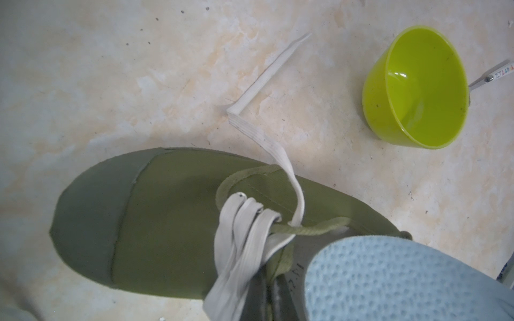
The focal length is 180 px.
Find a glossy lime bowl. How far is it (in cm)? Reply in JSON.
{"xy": [415, 91], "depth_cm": 20.8}
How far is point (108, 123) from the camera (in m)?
0.143
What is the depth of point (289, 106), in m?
0.186
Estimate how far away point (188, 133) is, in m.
0.158
